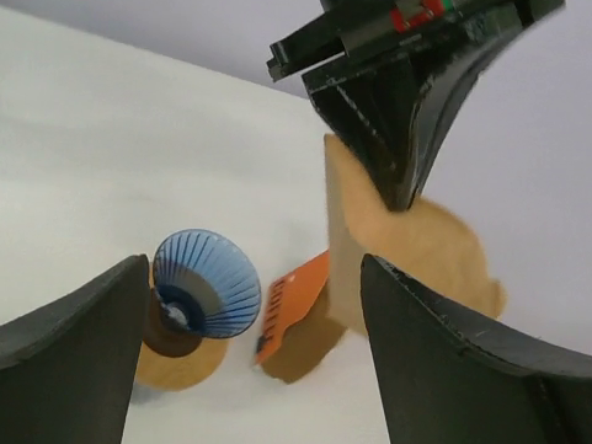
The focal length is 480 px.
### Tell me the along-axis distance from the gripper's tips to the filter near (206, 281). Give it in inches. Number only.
5.2

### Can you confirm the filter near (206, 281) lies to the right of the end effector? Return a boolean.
false

